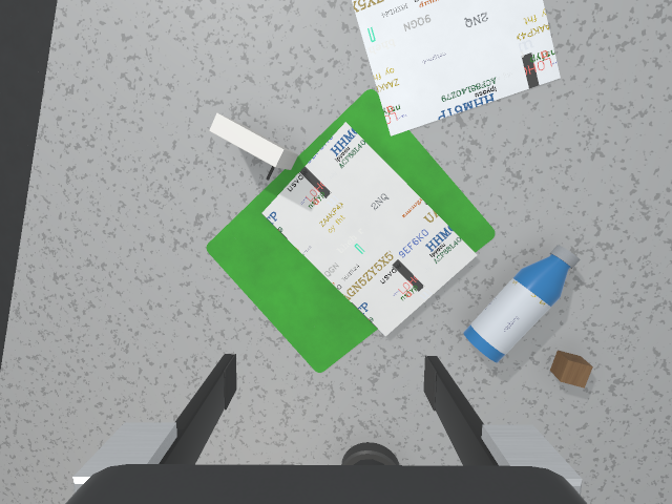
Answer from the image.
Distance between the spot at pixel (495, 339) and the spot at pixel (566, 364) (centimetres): 10.6
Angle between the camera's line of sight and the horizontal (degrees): 78
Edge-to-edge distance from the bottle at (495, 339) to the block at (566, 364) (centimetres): 6.5
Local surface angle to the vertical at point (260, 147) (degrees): 90
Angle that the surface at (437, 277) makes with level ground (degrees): 0
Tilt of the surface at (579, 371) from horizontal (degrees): 0
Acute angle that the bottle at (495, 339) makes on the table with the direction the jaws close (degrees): 54
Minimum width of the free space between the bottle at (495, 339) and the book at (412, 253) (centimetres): 5.1
